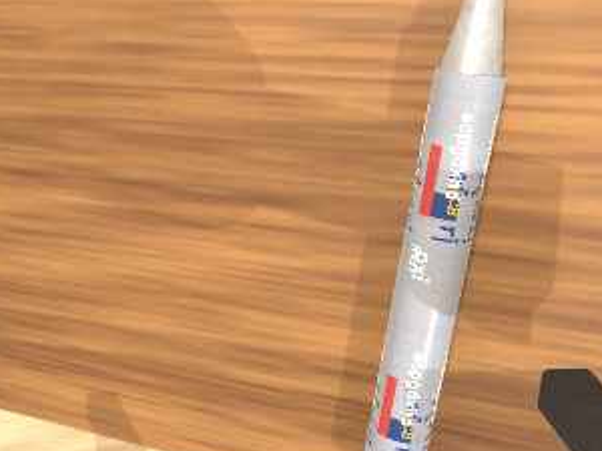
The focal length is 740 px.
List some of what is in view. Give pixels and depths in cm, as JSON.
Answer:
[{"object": "marker", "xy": [438, 235], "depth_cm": 15.3}]

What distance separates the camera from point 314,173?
0.170m

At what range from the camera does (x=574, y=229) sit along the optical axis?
15.9 cm

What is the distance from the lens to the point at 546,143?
0.156 metres

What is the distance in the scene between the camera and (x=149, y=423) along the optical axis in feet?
0.664

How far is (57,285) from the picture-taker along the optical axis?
7.84 inches
